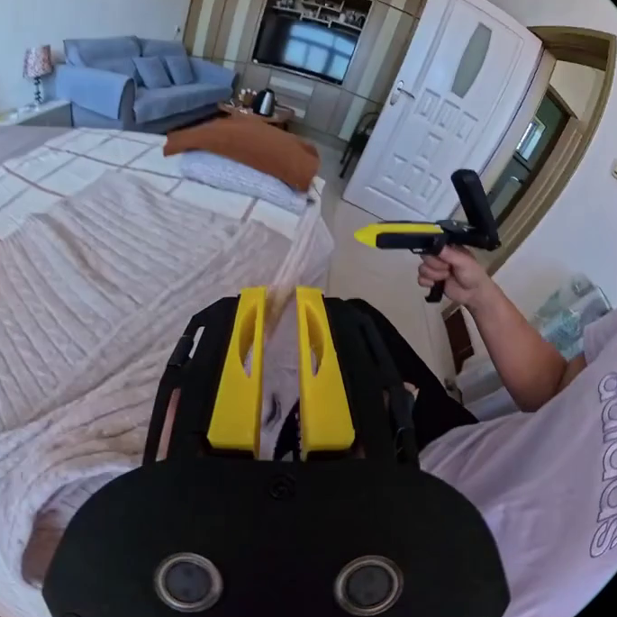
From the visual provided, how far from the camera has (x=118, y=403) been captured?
19.5 centimetres

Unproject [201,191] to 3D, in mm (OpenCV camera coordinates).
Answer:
(-241, -269, 503)

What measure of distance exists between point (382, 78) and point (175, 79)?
8.317ft

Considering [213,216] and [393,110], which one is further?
[393,110]

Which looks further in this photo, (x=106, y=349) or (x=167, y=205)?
(x=167, y=205)

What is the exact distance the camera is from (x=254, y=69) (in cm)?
235.3

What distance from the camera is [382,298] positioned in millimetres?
1504

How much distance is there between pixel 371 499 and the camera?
4.7 cm

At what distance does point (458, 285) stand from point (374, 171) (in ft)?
6.213

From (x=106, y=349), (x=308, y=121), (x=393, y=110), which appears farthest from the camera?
(x=308, y=121)

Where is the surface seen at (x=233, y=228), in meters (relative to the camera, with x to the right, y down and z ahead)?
(-0.139, -0.151, 0.446)

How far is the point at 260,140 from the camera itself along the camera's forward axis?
1.558 feet

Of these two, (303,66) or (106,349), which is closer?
(106,349)

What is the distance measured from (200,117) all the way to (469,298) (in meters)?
2.979

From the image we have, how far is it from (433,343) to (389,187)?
132.5cm

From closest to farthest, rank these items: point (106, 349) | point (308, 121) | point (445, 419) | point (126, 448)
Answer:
1. point (126, 448)
2. point (106, 349)
3. point (445, 419)
4. point (308, 121)

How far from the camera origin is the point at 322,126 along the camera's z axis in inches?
114.88

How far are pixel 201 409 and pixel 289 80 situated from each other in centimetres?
384.3

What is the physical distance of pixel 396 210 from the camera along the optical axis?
6.826 ft

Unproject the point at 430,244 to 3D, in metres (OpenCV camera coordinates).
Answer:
(0.159, -0.079, 0.302)

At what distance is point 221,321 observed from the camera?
0.097 metres

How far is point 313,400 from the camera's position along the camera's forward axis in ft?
0.245

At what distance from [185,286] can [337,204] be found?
197.2 cm
